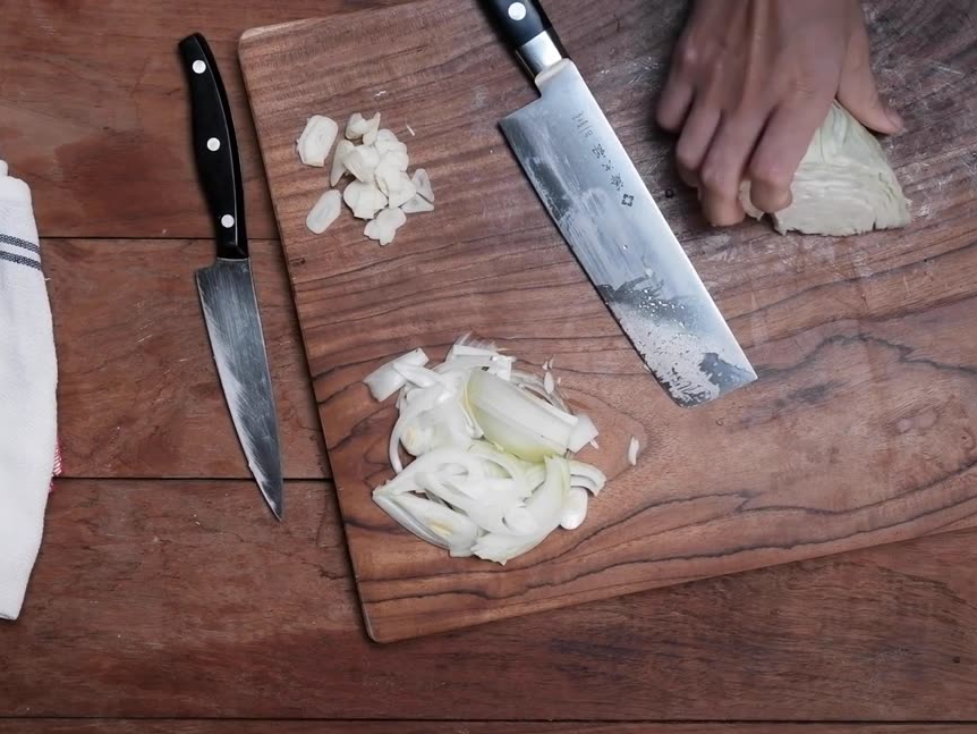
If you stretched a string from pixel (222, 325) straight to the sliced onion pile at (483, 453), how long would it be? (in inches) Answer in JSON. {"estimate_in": 5.3}
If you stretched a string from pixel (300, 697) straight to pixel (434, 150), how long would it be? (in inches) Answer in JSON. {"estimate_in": 10.3}
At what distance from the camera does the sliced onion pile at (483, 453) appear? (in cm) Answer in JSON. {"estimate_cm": 62.6}
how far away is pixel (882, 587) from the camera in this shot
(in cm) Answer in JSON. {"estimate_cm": 65.8}
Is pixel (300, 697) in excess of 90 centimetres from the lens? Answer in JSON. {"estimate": false}
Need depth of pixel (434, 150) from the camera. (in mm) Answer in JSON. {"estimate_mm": 641}
